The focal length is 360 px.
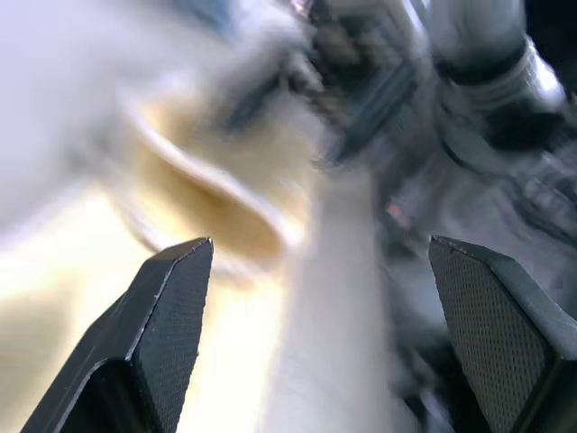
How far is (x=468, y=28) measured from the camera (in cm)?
22.8

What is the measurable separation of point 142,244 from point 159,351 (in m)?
0.106

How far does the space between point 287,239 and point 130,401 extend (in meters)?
0.159

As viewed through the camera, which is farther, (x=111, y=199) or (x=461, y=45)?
(x=461, y=45)

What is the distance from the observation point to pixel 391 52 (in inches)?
6.65

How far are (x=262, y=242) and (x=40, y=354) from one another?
0.112m

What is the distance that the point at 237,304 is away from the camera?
0.560 feet

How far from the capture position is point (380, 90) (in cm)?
17.9

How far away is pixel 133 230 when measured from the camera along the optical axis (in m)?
0.166

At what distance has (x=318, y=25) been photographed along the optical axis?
0.563 ft

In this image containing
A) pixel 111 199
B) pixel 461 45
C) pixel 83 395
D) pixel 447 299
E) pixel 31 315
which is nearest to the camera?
pixel 83 395

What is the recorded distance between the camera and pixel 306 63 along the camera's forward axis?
0.184 meters

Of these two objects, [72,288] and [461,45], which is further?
[461,45]

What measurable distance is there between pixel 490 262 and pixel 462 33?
216 mm

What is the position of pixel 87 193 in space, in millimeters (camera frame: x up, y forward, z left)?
(13, 173, 97)

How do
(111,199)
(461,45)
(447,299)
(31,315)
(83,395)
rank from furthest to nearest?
(461,45)
(111,199)
(31,315)
(447,299)
(83,395)

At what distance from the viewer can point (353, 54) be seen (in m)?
0.173

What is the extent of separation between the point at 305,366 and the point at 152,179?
0.124 meters

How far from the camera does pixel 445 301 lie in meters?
0.093

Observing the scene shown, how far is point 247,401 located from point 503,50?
10.56 inches

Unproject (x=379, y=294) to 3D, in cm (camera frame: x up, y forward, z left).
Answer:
(-4.8, 23.0, -6.0)

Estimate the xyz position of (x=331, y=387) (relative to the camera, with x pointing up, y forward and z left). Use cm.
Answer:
(-8.1, 17.2, -2.2)

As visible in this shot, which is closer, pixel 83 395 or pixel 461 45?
pixel 83 395
